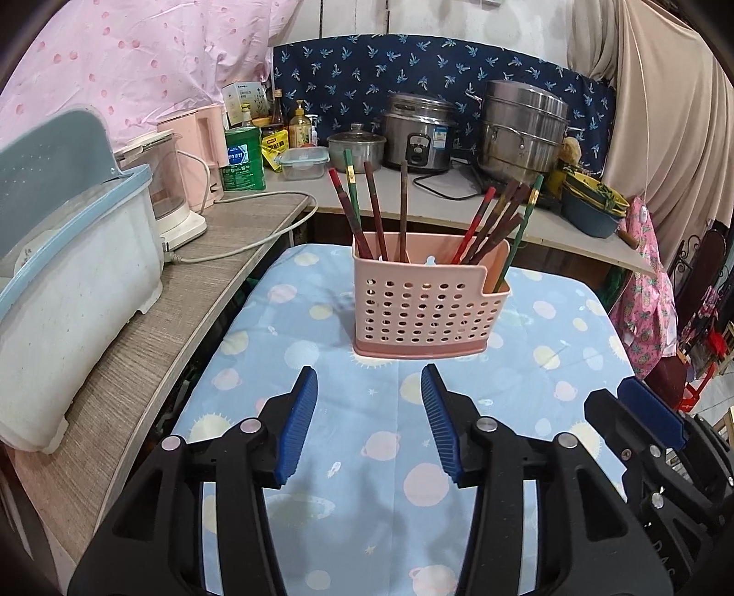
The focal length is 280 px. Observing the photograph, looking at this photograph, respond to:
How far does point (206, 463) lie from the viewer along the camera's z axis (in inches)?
2.42

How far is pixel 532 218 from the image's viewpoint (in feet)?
2.187

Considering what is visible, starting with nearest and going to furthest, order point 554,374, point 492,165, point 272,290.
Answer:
point 554,374, point 272,290, point 492,165

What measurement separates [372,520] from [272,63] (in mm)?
1404

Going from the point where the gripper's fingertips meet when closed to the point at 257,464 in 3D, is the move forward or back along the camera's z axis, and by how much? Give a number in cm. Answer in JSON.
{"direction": "back", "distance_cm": 6.7}

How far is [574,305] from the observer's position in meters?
0.442

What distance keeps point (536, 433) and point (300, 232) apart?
2.079ft

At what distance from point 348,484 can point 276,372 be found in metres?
0.166

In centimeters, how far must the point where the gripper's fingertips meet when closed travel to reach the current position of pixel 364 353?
23.3

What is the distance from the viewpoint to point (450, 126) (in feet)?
2.460

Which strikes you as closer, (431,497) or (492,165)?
(431,497)

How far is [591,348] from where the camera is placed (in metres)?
0.359

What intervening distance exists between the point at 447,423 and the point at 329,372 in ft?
0.900

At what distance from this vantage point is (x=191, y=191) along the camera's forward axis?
521 mm

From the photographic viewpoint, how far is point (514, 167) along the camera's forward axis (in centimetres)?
67.3

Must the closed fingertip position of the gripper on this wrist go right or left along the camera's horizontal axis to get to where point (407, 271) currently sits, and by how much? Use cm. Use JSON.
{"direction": "right", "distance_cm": 3.8}

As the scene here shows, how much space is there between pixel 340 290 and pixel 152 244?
0.299 meters

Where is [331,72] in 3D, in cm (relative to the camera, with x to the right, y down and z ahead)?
(-14.6, -90.0, 85.8)

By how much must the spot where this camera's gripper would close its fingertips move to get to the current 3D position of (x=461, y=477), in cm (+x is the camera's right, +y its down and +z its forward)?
(2.6, 1.4, -6.9)

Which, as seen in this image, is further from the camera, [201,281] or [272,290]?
[272,290]

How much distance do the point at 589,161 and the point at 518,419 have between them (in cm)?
109.3

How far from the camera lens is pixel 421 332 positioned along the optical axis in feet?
1.083

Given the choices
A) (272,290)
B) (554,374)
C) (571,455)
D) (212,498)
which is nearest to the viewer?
(571,455)

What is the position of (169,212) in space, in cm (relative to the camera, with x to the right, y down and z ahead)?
(-38.3, -16.3, 42.7)

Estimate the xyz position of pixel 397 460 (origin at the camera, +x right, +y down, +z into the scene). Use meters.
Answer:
(0.031, 0.170, 0.257)

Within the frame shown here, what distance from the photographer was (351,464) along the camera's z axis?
0.253m
